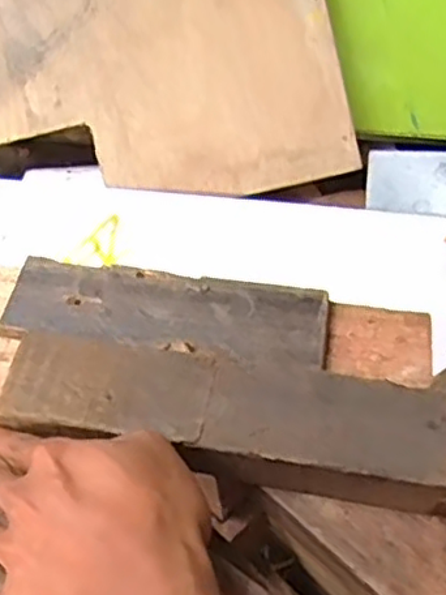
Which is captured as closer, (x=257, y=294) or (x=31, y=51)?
(x=257, y=294)

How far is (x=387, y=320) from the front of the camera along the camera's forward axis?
46.6 cm

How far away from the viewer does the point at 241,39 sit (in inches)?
35.95

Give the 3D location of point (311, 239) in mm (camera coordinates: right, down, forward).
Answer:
(105, -70, 921)

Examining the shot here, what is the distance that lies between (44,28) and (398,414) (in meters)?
0.743

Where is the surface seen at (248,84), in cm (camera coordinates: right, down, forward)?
(3.1, -26.1, 92.8)

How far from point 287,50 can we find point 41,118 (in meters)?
0.331

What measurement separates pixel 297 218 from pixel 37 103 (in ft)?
1.223

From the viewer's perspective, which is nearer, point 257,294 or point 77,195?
point 257,294

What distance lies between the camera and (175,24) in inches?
36.29

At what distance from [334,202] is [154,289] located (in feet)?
1.716

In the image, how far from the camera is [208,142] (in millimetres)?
961

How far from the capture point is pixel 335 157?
0.938 metres

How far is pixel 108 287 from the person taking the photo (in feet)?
1.564

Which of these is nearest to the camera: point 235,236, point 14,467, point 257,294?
point 14,467

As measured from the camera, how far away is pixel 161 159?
974 millimetres

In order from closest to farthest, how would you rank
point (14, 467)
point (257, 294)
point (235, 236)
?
point (14, 467) → point (257, 294) → point (235, 236)

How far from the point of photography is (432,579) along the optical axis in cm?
40.2

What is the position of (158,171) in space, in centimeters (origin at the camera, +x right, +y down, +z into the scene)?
(-8.3, -16.2, 97.9)

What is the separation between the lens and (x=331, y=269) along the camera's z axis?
0.917 metres

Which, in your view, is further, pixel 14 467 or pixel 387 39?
pixel 387 39

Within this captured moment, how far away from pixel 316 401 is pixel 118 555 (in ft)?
0.459

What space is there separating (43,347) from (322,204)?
1.858ft
